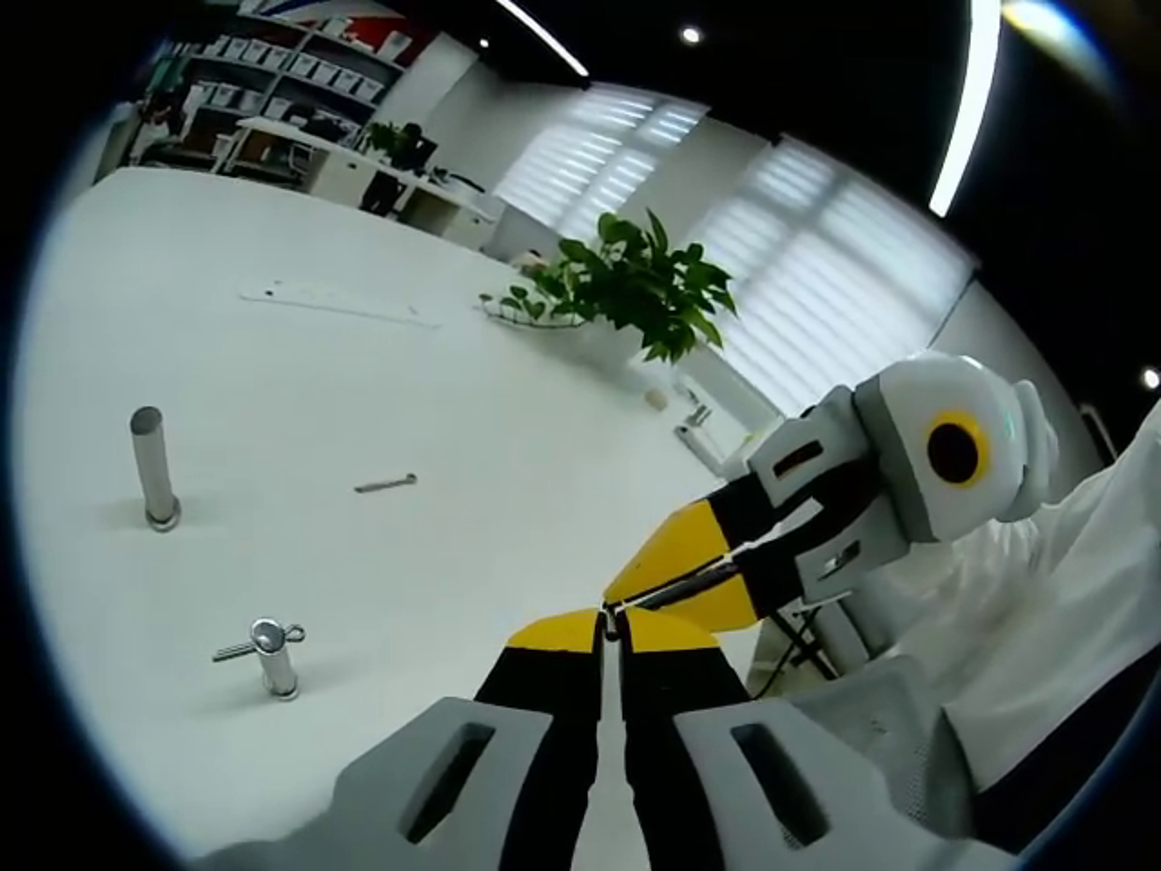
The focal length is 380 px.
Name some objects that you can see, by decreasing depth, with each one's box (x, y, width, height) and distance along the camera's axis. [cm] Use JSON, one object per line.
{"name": "white window blind", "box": [497, 85, 209, 153], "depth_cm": 271.1}
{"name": "white window blind", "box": [691, 140, 283, 276], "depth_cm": 197.2}
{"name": "green potted plant", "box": [481, 212, 256, 151], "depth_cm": 72.4}

